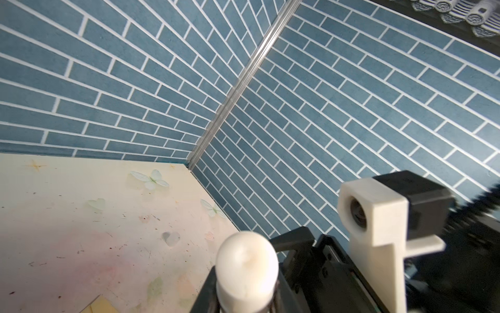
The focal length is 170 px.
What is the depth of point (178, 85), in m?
0.550
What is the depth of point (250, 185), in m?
0.727
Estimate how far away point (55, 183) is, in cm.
37.0
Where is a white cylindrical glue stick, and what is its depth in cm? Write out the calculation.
Location: (243, 276)
Edge pixels: (215, 272), (277, 272)
Apparent size = 277 − 215 = 62 px
Real size ≈ 2.3 cm
Distance = focal length × real size / apparent size = 170 × 2.3 / 62 = 6.3 cm
